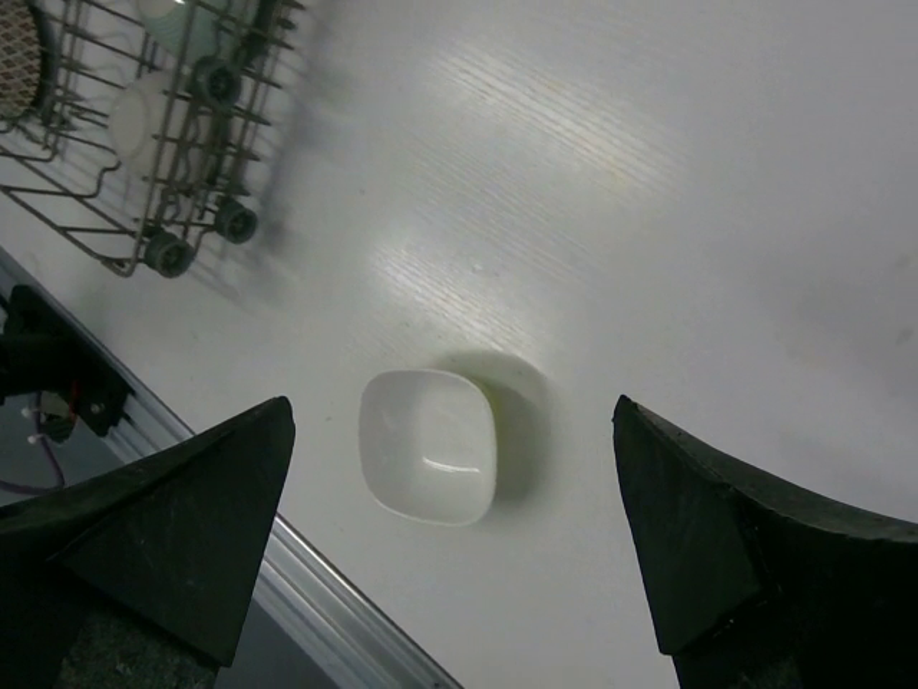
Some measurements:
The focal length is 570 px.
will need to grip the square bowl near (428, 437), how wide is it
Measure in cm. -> About 9cm
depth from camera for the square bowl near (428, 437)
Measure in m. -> About 0.41m
